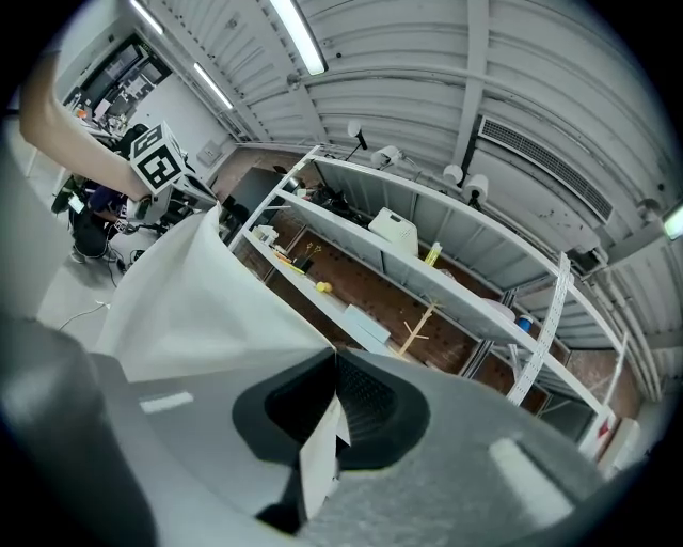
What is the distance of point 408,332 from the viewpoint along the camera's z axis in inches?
47.07

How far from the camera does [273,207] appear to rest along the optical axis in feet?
4.24

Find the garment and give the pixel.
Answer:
(203,311)

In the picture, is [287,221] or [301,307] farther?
[287,221]

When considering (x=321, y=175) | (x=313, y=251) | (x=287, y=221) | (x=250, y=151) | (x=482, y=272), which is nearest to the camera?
(x=482, y=272)

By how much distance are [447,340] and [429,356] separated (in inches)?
7.57

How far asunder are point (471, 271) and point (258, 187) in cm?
232.6

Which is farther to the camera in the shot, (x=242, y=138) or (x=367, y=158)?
(x=242, y=138)

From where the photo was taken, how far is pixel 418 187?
81.5cm

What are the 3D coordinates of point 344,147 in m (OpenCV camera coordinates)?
(0.095, -1.677, 1.908)

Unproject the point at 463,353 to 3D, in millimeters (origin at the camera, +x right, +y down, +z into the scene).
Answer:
(999, 656, 1001)

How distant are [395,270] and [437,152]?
4.897 ft

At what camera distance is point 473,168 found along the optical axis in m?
0.99

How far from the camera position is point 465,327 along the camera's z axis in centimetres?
97.7

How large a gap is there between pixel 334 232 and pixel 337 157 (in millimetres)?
1501

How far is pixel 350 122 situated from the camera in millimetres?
1103

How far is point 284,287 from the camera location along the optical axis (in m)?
1.68

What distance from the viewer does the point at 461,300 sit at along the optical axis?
2.020 feet
